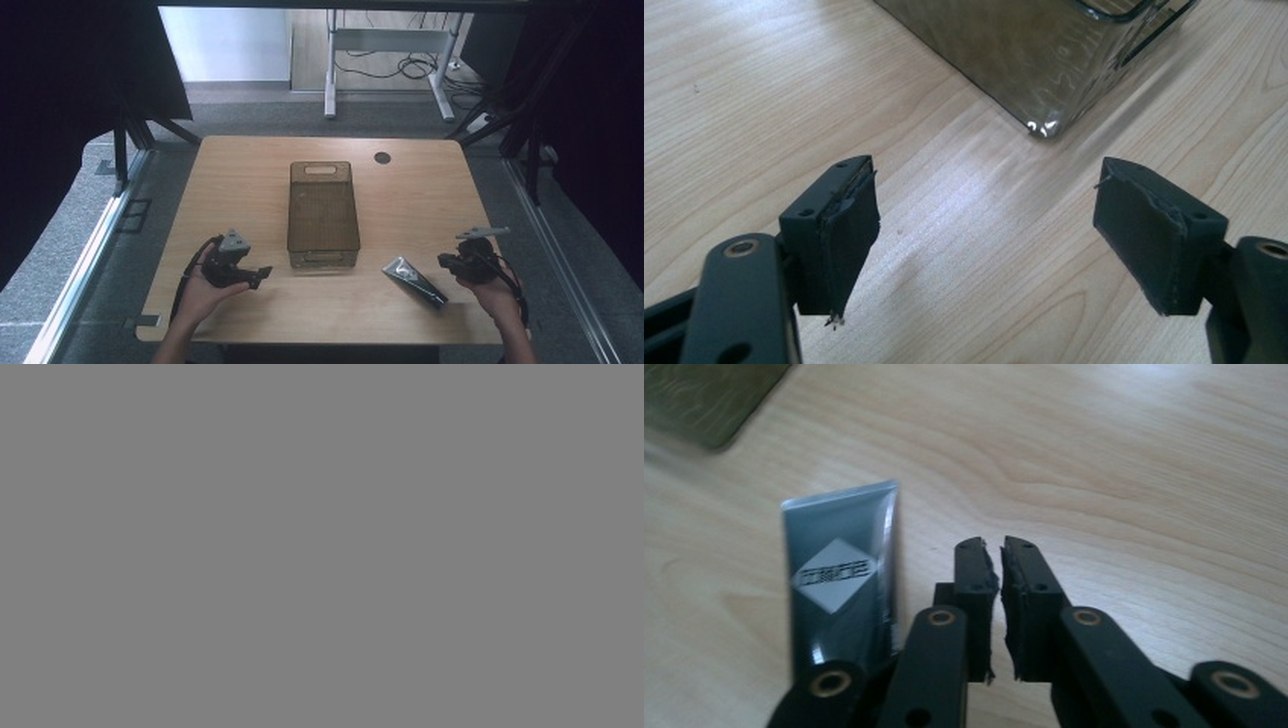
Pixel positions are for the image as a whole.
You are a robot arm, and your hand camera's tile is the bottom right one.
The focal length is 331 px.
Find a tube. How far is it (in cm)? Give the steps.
Position in the image: (842, 584)
Edge pixels: (789, 583), (894, 576)
Apparent size = sqrt((894 - 789)^2 + (583 - 576)^2) = 105 px
True size ≈ 4.5 cm
Depth = focal length * true size / apparent size = 331 * 4.5 / 105 = 14.2 cm
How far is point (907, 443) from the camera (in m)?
0.194
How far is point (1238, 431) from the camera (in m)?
0.185
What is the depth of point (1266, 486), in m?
0.173
